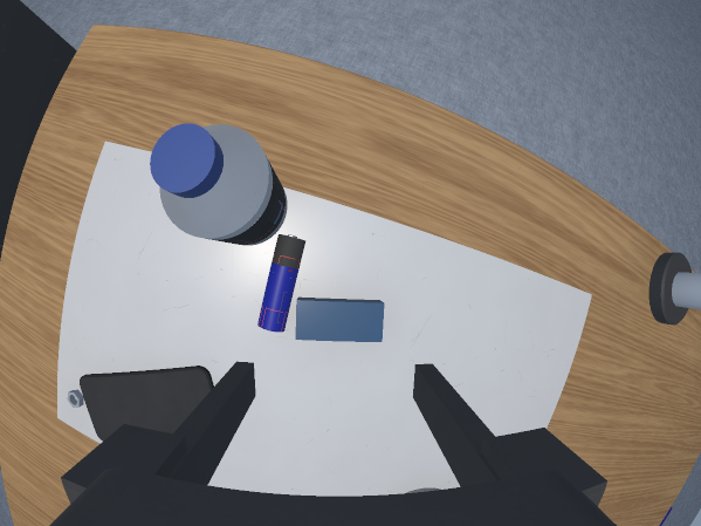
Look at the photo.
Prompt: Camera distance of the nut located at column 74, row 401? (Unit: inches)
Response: 9.3 in

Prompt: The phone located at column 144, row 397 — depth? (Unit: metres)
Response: 0.240 m

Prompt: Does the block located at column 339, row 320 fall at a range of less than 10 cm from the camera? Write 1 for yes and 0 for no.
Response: 0

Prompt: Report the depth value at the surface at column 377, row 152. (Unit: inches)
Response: 10.4 in

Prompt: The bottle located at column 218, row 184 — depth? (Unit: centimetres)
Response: 13.9 cm

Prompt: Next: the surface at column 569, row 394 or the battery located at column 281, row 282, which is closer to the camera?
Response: the battery located at column 281, row 282

